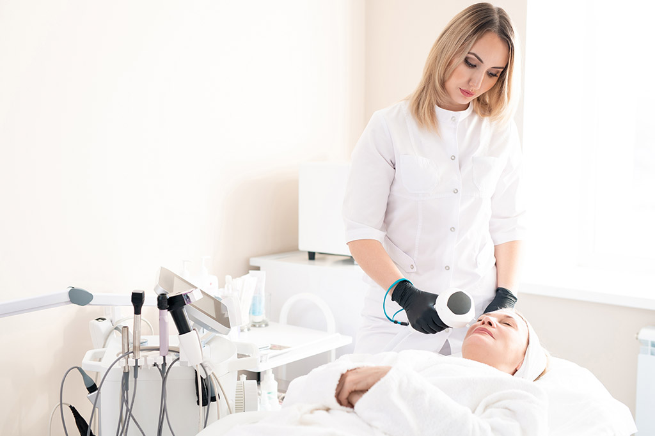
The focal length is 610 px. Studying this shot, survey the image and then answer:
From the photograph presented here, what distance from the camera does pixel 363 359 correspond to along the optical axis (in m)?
1.29

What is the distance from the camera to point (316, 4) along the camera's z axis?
102 inches

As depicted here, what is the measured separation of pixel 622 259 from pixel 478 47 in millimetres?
1506

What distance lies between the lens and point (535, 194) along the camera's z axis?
8.32 ft

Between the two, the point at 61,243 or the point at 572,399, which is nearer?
the point at 572,399

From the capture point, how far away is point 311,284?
2330 millimetres

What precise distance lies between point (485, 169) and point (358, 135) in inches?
56.4

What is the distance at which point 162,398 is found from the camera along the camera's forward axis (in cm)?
115

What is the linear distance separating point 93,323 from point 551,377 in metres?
1.08

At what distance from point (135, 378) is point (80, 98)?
1.04m

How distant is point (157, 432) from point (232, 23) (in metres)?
1.59

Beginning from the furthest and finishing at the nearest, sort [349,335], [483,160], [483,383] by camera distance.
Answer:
[349,335], [483,160], [483,383]

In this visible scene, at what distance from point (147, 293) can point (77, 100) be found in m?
0.67

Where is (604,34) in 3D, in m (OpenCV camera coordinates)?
(1.14, -0.75, 2.52)

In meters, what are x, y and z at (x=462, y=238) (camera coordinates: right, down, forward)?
(0.33, 0.05, 1.49)

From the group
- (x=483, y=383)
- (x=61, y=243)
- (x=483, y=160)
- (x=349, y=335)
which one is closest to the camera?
(x=483, y=383)

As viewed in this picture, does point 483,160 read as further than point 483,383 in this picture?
Yes

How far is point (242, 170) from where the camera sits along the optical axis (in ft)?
7.76

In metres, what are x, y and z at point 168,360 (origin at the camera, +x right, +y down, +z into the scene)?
(-0.31, 0.28, 1.20)

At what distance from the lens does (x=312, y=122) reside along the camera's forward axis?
2.64m

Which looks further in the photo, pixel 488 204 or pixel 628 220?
pixel 628 220

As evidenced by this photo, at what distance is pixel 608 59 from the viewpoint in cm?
253

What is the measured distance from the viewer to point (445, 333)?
57.7 inches
